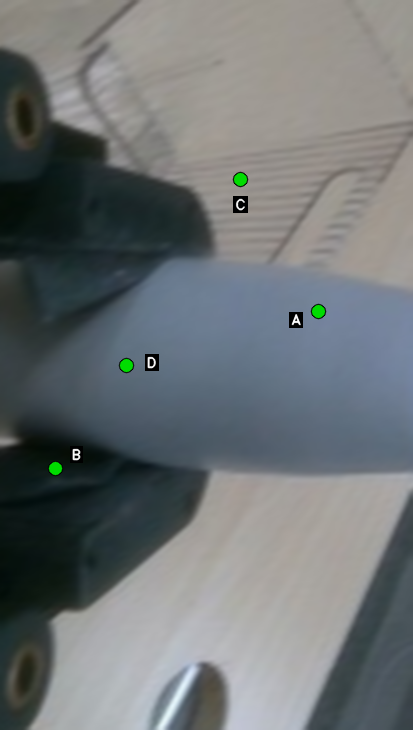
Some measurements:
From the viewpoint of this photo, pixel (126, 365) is 8.6 centimetres away.
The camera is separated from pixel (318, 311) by 8.0 centimetres.
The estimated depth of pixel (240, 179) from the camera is 29.0 centimetres.
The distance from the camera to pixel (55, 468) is 9.0 centimetres.
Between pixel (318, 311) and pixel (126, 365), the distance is 2.2 centimetres.
